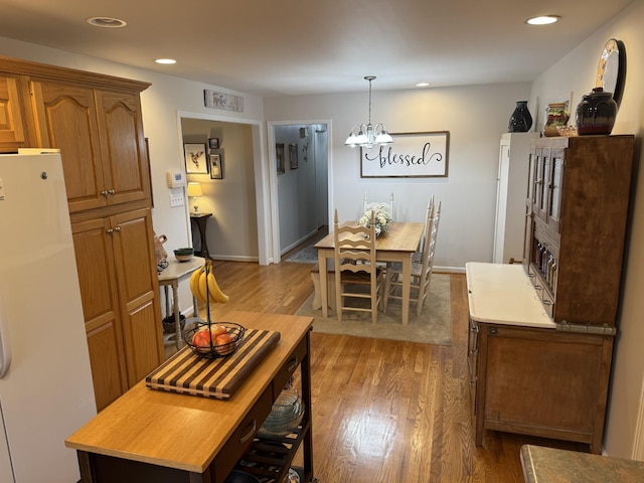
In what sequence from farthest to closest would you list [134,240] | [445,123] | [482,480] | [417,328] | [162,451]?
1. [445,123]
2. [417,328]
3. [134,240]
4. [482,480]
5. [162,451]

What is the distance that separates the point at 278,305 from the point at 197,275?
3.25m

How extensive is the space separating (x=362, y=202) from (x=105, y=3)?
14.4 feet

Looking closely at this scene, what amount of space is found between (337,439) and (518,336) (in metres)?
1.19

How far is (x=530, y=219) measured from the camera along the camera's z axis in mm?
3004

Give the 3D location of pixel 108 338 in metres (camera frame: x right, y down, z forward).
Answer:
(-1.27, 0.58, 2.63)

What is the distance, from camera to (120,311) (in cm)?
271

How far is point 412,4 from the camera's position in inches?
86.3

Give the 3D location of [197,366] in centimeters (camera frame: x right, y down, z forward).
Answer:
(-44, 44, 157)

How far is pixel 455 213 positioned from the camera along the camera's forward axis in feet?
19.0

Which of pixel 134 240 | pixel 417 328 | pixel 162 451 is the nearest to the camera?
pixel 162 451

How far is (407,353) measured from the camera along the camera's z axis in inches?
145

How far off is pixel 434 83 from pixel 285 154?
277cm

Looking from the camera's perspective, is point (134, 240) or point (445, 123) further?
point (445, 123)

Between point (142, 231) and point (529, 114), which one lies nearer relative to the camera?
point (142, 231)

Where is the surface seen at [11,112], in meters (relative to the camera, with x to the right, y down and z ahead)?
(-1.43, -0.59, 2.03)

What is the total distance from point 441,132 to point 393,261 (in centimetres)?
228

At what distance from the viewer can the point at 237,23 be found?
245cm

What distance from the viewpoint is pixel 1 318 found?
69.6 inches

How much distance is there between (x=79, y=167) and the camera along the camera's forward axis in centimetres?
238

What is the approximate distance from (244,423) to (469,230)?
4938mm

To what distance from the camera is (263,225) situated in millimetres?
6402

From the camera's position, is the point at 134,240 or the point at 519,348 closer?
the point at 519,348
